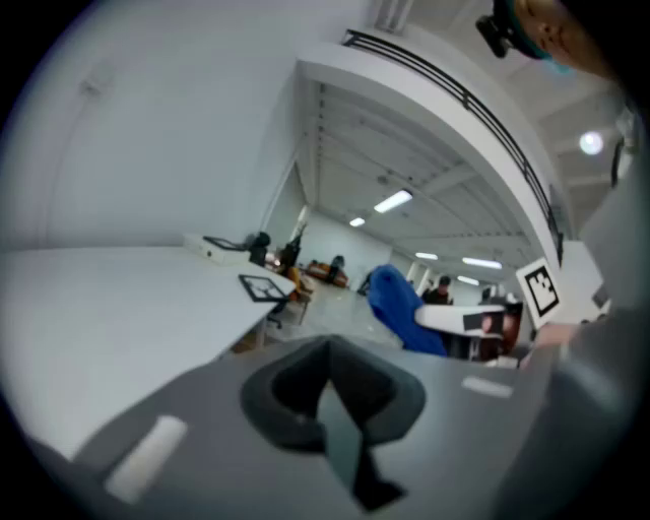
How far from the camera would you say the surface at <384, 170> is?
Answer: 2.20 m
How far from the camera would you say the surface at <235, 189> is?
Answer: 1.03 m
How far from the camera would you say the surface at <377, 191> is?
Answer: 2.96 m
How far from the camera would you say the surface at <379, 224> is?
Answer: 4.75 m
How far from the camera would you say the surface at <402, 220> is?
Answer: 3.72 m
